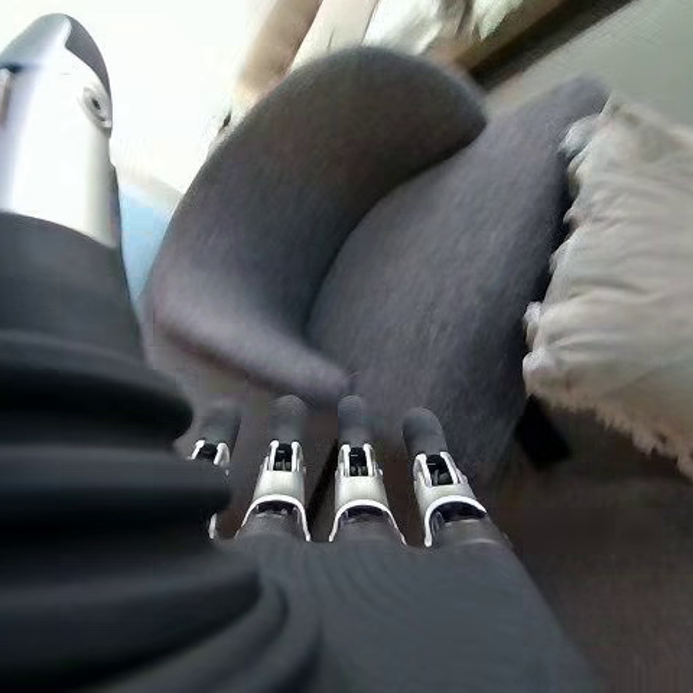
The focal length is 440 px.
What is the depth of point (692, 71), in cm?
102.8
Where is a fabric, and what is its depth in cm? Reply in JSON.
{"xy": [361, 119], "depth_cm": 94.0}
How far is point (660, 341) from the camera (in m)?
0.488
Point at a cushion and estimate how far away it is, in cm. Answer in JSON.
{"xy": [663, 328], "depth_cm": 48.8}
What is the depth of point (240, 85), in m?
2.389
